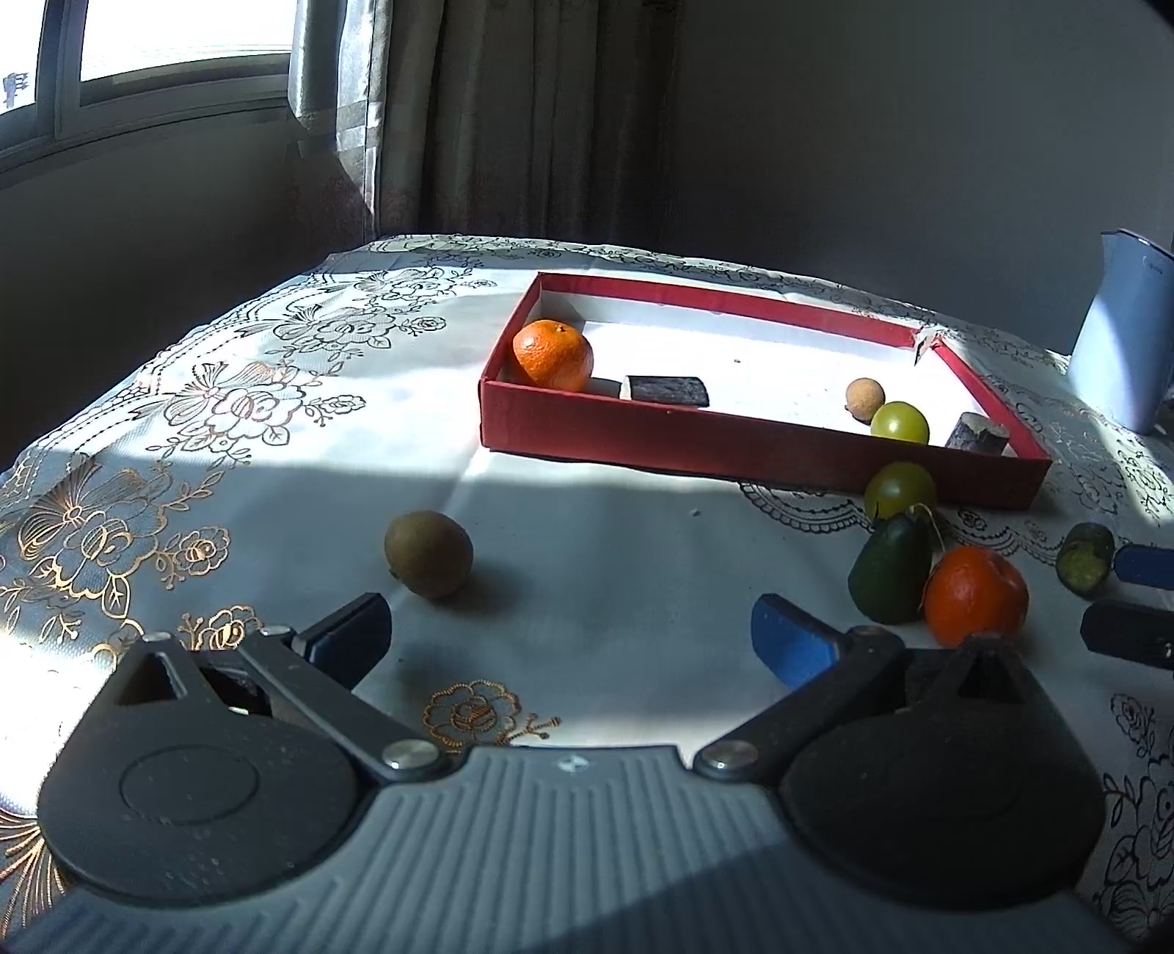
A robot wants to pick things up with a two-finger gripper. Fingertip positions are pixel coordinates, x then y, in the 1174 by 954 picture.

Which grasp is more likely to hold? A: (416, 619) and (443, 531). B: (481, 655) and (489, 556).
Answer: A

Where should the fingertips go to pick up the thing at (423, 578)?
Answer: [[356, 568], [510, 574]]

